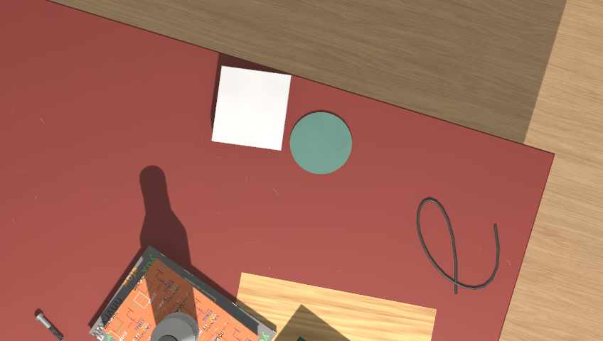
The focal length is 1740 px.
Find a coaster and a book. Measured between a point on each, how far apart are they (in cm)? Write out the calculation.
Coaster: pixel (321, 143), depth ~ 255.6 cm
Book: pixel (167, 300), depth ~ 251.3 cm
Offset in the image plane ~ 31.9 cm
Depth offset = 255.6 - 251.3 = 4.3 cm
Straight-line distance = sqrt(offset in the image plane**2 + depth offset**2) = sqrt(31.9**2 + 4.3**2) = 32.2 cm
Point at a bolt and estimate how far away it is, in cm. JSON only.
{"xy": [48, 326], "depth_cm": 254.5}
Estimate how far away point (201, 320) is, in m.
2.513
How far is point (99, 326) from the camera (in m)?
2.539
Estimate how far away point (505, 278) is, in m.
2.559
